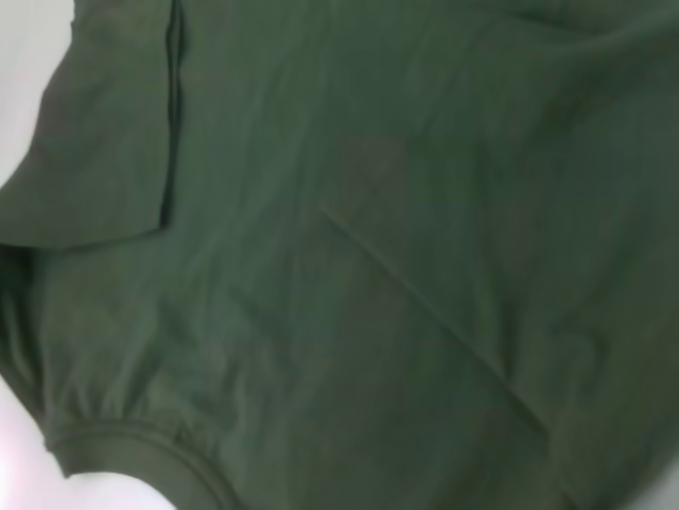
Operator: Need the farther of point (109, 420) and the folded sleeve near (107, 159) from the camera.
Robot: The folded sleeve near (107, 159)
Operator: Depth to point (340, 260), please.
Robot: 286 millimetres
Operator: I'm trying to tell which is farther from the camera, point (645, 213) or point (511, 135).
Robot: Point (511, 135)
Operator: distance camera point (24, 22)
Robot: 600 millimetres
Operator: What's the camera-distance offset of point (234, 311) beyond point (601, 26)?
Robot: 79 millimetres
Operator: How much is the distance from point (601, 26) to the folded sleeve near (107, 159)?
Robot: 317 millimetres
